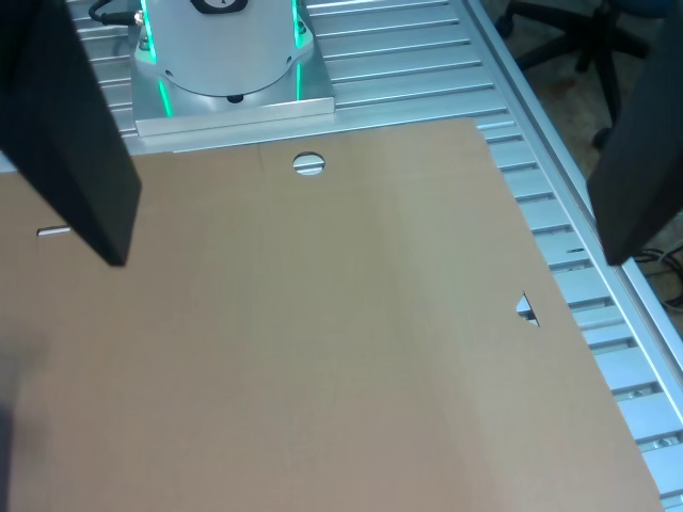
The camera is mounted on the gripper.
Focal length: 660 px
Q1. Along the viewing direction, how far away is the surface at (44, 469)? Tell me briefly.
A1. Looks like 45.4 centimetres.

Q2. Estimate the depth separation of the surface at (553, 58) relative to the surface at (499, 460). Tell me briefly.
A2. 157.1 centimetres, approximately.

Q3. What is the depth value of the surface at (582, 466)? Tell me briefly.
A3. Around 46.6 centimetres.

